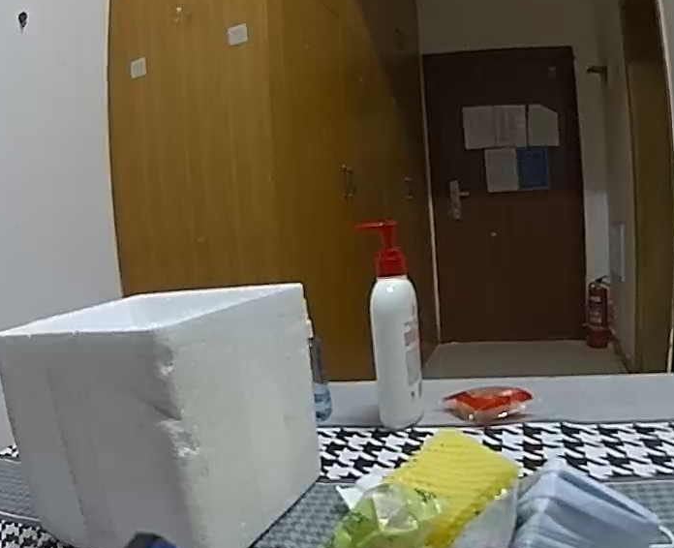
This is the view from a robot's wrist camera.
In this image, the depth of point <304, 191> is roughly 1.919 m.
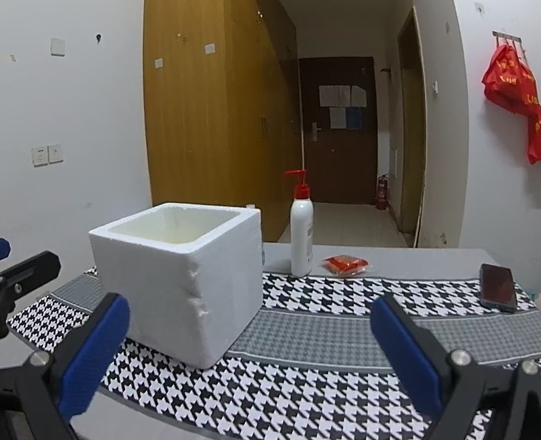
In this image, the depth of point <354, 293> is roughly 0.485 m.
